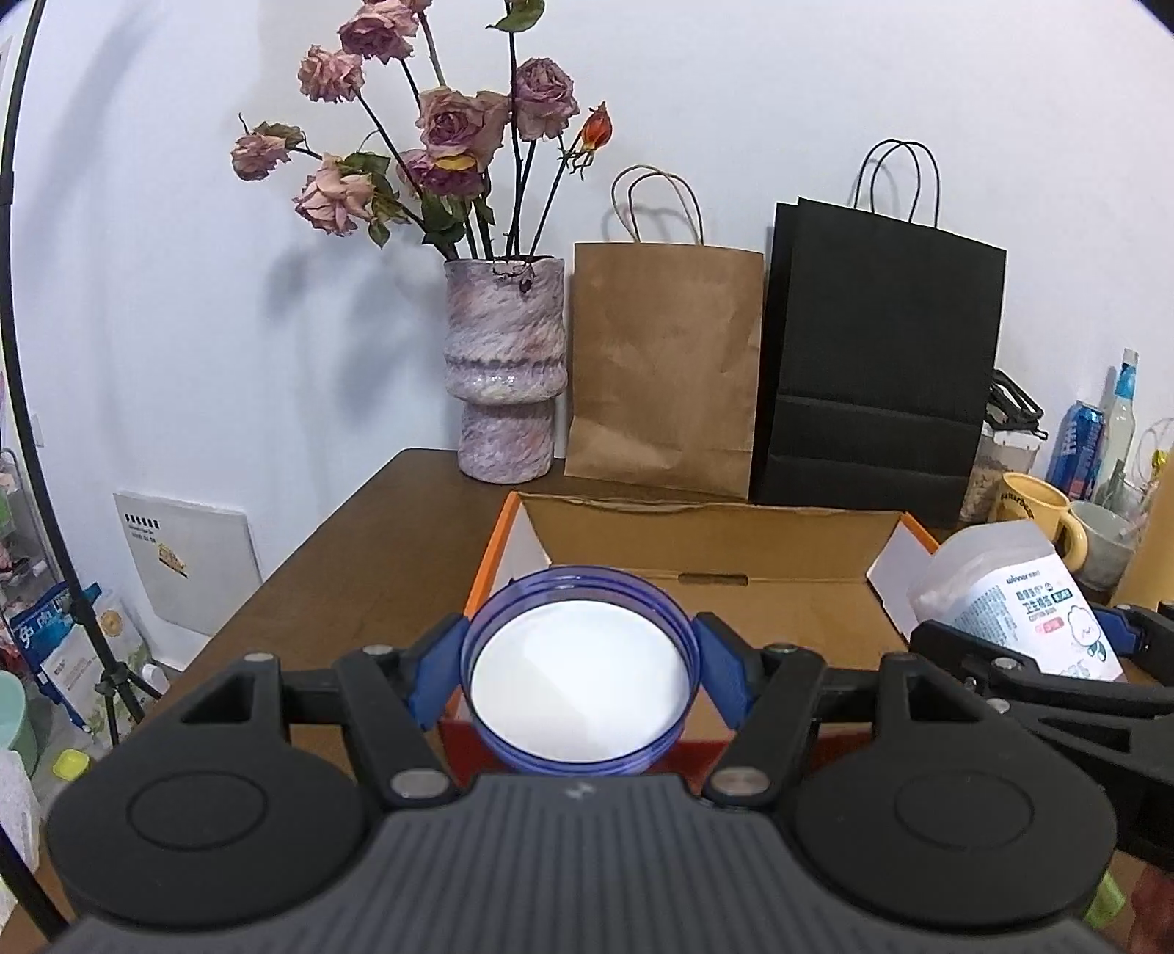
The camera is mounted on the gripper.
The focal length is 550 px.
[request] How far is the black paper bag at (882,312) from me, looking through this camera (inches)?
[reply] around 19.0 inches
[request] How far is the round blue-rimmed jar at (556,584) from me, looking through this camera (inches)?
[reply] around 6.2 inches
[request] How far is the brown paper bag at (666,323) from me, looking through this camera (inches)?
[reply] around 22.4 inches
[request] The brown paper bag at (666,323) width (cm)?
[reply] around 21.2 centimetres
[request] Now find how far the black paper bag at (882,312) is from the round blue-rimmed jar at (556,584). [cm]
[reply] around 49.9 centimetres
